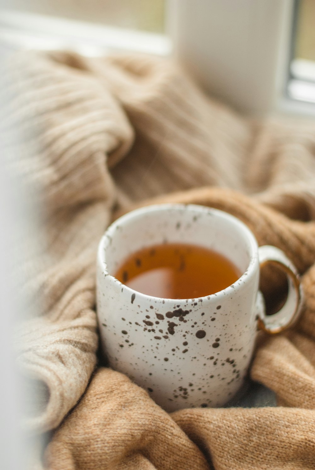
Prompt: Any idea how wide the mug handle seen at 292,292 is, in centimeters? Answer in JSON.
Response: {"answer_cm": 2.3}

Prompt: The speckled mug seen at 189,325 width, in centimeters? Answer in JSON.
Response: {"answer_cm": 10.1}

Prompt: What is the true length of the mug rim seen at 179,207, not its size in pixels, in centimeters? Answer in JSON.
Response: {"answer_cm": 8.6}

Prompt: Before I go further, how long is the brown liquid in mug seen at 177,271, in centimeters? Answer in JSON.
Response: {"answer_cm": 7.2}

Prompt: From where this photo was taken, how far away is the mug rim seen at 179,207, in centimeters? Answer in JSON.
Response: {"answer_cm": 39.3}

